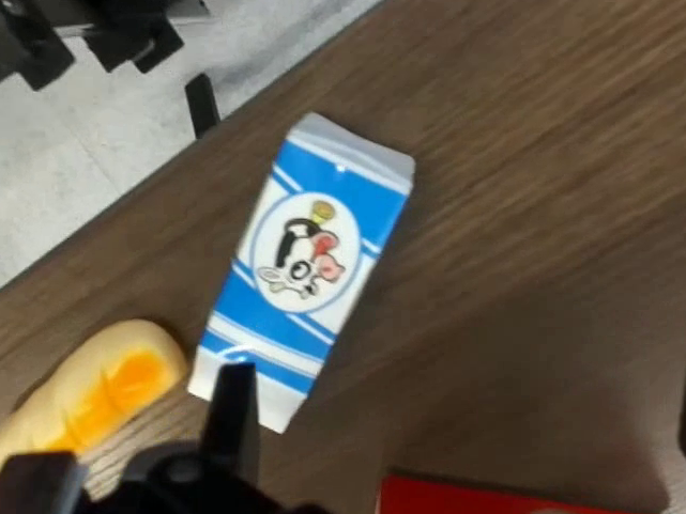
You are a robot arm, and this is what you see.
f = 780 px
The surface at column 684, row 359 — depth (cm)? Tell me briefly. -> The surface at column 684, row 359 lies at roughly 28.1 cm from the camera.
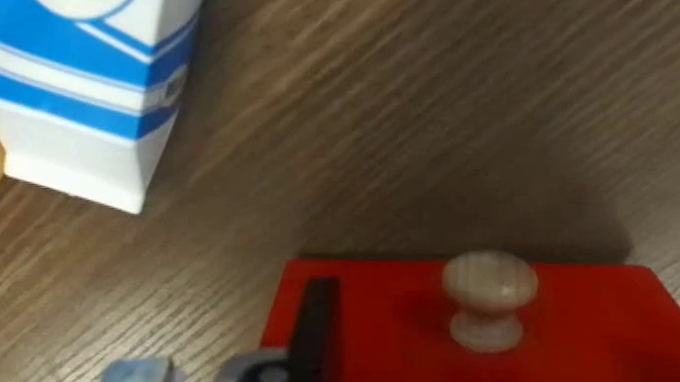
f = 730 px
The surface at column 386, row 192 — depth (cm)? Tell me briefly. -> The surface at column 386, row 192 lies at roughly 23.0 cm from the camera.
